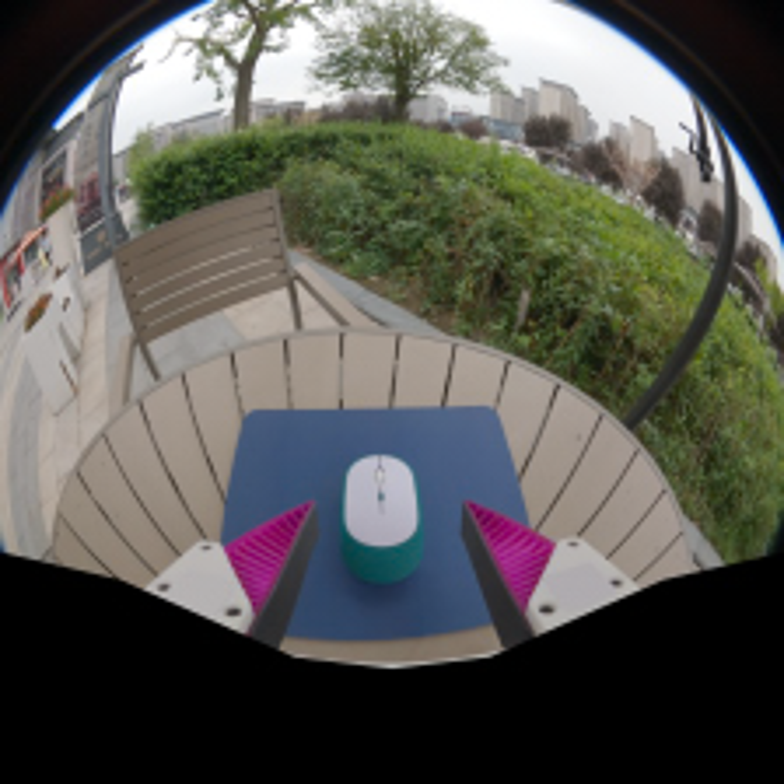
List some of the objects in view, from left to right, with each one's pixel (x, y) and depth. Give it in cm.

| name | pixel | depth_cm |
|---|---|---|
| brown slatted chair | [218, 257] | 62.6 |
| blue mouse pad | [285, 460] | 25.5 |

